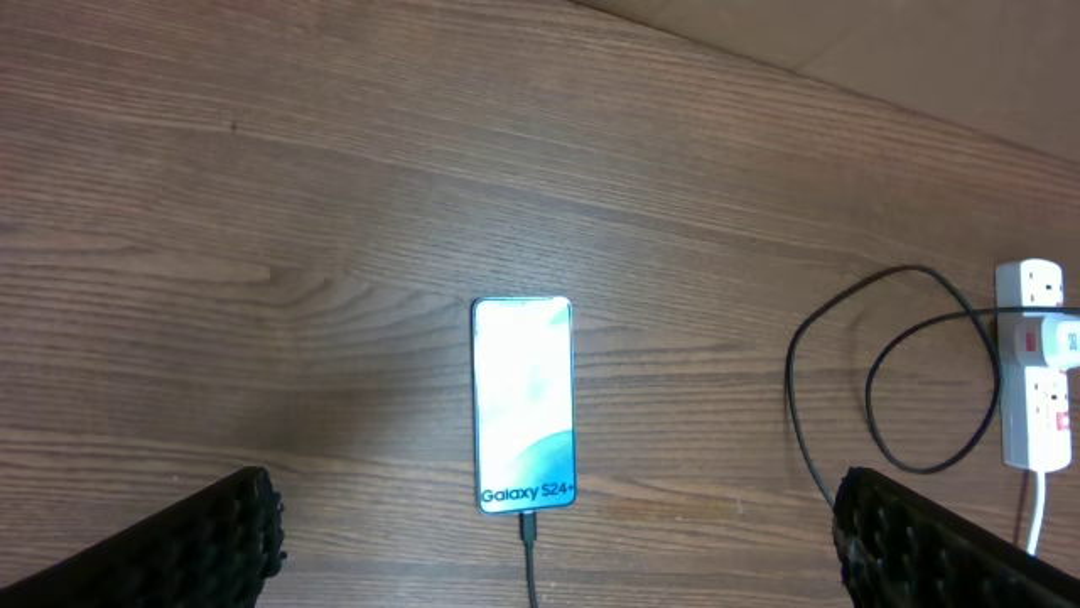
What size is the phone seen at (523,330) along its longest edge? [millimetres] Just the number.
157
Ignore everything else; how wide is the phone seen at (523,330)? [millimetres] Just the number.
74
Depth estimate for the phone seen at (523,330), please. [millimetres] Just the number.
411
